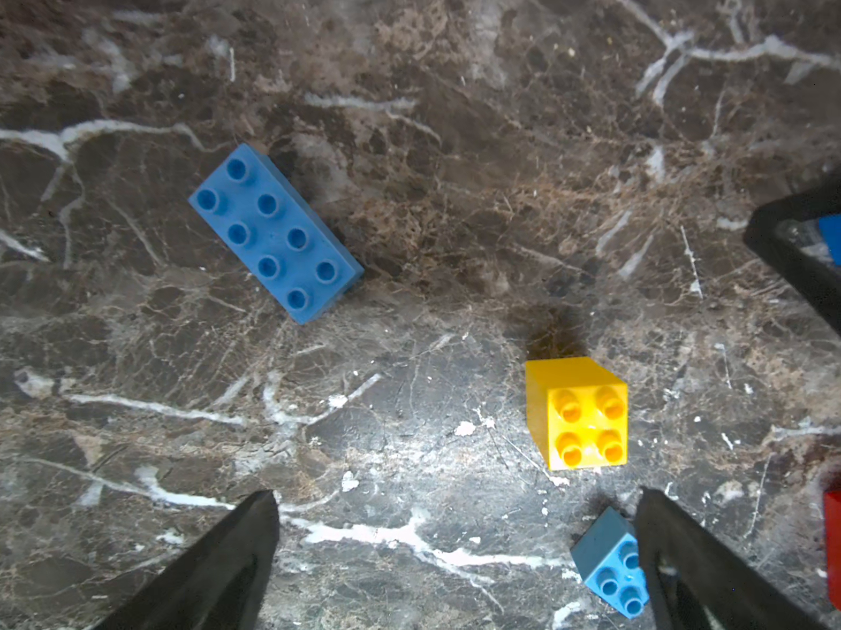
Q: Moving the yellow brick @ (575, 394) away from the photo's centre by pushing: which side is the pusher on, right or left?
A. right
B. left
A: B. left
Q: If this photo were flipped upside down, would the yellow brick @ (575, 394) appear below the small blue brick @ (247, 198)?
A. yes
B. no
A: B. no
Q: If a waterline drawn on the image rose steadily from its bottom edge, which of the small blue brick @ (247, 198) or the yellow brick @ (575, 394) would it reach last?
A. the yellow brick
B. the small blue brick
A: B. the small blue brick
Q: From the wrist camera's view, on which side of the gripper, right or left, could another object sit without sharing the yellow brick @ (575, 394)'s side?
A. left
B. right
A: A. left
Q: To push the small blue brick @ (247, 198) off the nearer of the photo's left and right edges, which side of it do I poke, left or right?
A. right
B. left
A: A. right
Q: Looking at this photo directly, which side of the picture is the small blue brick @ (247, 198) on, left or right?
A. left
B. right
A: A. left
